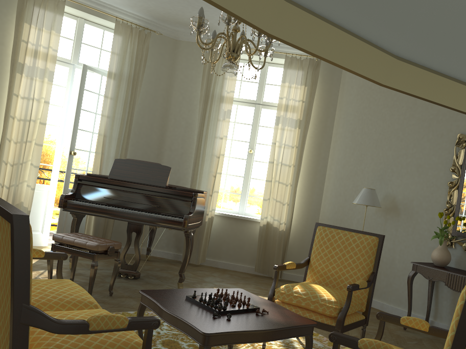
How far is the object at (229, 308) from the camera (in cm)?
307.5
